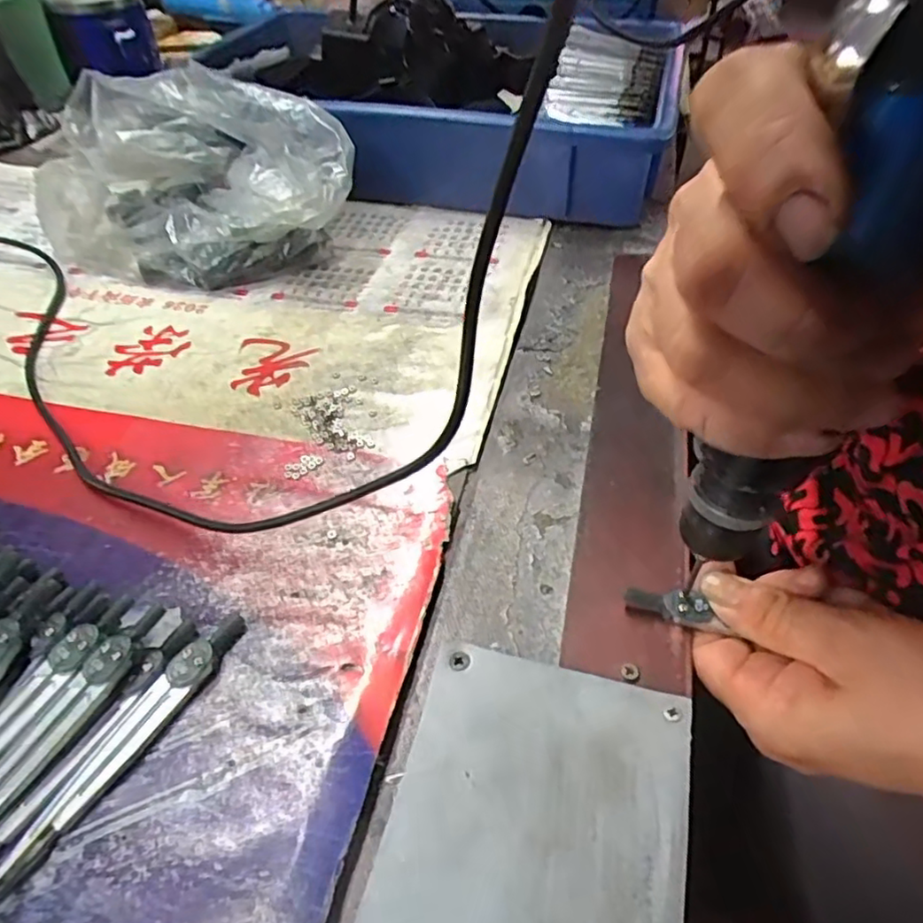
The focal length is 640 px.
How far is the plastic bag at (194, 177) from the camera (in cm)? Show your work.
Edge pixels: (34, 181), (352, 181)
Physical size ≈ 23.4 cm
Apparent size = 352 - 34 = 318 px
Distance from the camera = focal length * physical size / apparent size = 640 * 23.4 / 318 = 47.1 cm
